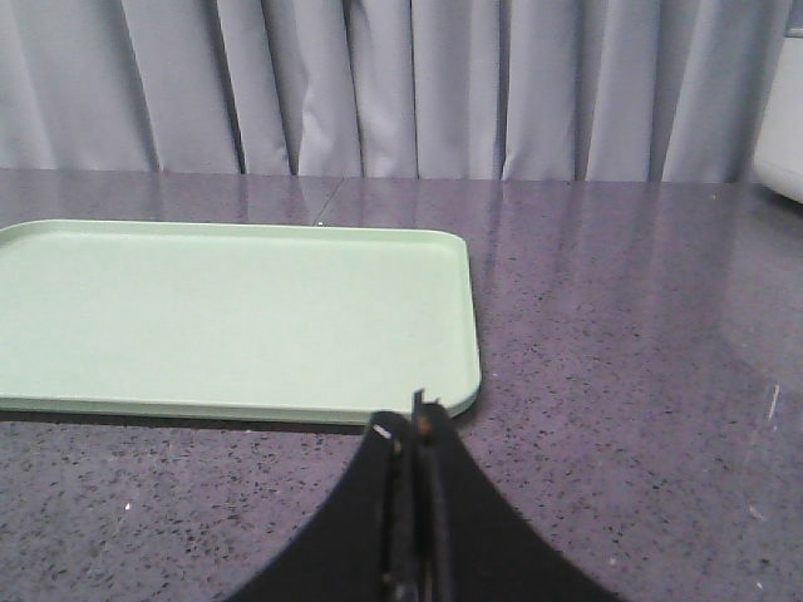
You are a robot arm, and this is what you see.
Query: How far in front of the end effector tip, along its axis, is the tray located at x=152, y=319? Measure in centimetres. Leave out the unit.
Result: 24.9
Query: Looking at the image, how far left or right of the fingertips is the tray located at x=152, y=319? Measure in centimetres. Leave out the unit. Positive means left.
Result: 15.4
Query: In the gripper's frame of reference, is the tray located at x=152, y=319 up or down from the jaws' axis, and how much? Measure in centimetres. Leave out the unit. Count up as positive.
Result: -8.1
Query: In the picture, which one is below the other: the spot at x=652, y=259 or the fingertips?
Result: the fingertips
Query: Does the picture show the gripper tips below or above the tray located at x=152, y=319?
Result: below
